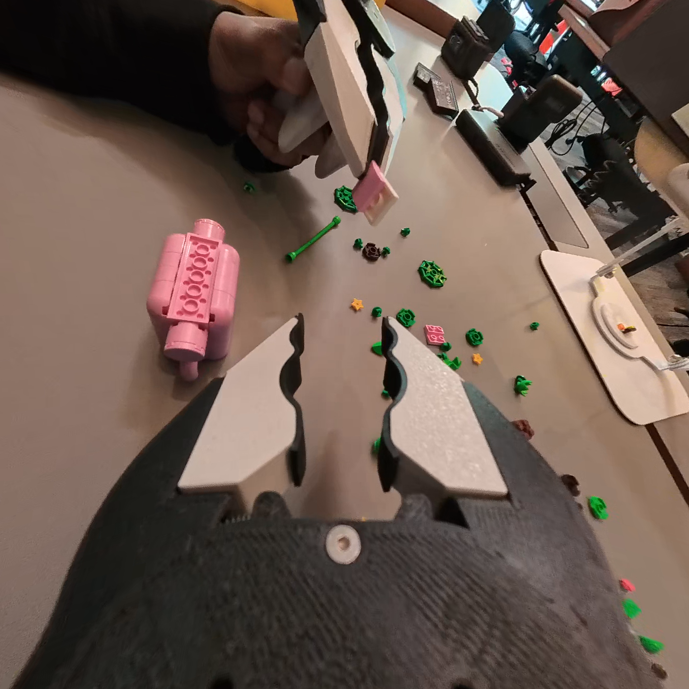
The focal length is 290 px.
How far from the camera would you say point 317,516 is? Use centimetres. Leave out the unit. 15.5
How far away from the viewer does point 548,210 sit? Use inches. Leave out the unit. 17.6
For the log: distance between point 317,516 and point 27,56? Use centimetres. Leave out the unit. 33.9
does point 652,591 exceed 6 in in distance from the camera yes
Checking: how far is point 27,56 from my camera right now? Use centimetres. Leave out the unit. 18.7
